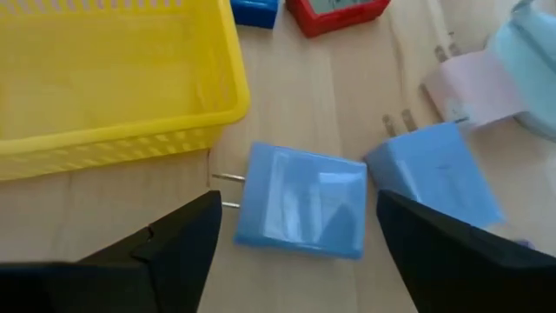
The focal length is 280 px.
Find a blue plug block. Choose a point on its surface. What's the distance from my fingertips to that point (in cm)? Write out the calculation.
Where the fingertips would meet: at (304, 203), depth ≈ 10.9 cm
Blue plug block: at (302, 211), depth ≈ 12.2 cm
Ahead = object depth − fingertip depth = 12.2 − 10.9 = 1.3 cm
Right of the fingertips ≈ 0.0 cm
Down from the fingertips ≈ 0.6 cm
Straight-line distance = √(ahead² + right² + down²) = √(1.3² + 0.0² + 0.6²) = 1.4 cm
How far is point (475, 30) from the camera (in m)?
0.212
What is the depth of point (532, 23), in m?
0.200
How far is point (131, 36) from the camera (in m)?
0.163
